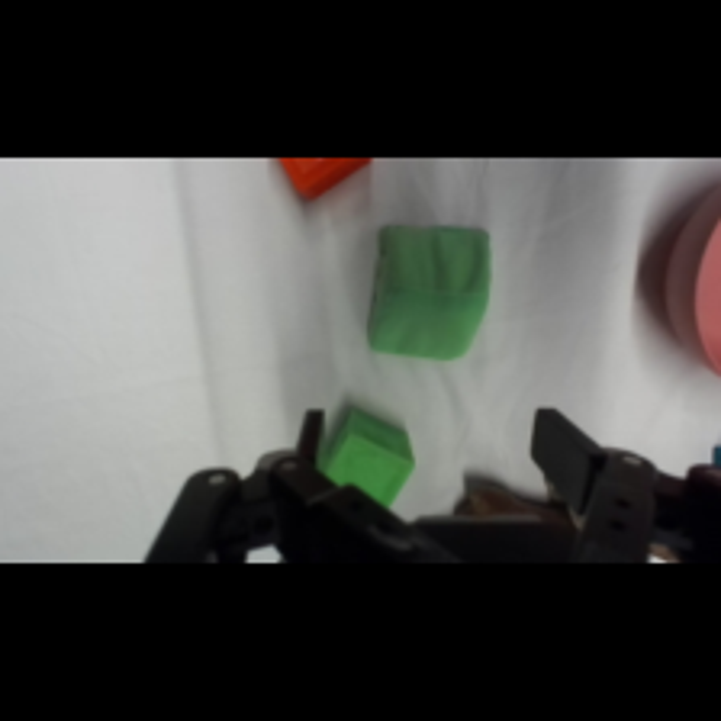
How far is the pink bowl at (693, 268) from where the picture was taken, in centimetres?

24.7 centimetres

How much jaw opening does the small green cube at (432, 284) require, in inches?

3.0 inches

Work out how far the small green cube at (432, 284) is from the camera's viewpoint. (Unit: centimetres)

26.8 centimetres

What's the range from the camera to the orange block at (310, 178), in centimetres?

24.2 centimetres

